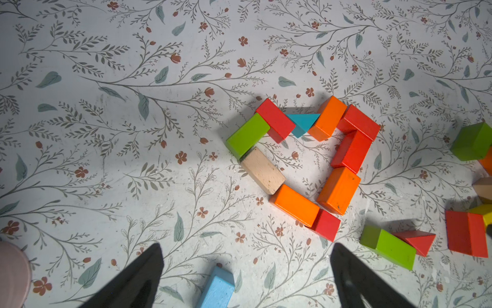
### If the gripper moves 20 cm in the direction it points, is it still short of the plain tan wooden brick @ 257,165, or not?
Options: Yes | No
No

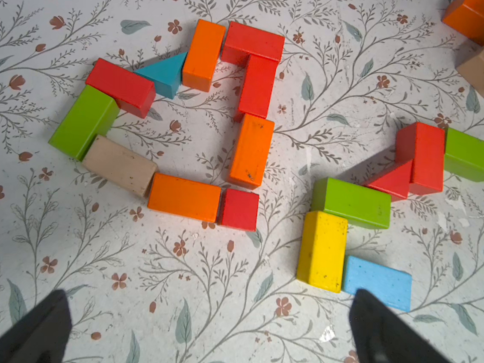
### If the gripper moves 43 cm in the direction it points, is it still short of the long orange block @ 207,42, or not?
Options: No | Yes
No

